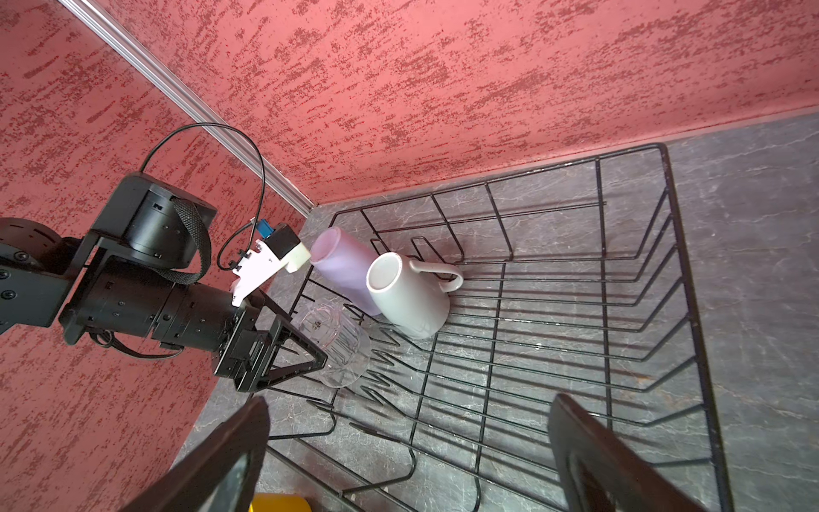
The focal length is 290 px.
Query: To pick up the mug @ (408,292), how wide is it across?
Result: About 82 mm.
Query: Which one is closer up, the mug @ (408,292) or the lilac tumbler?
Result: The mug.
Query: Give the true size of the mug @ (408,292) along its longest axis.
Result: About 121 mm.
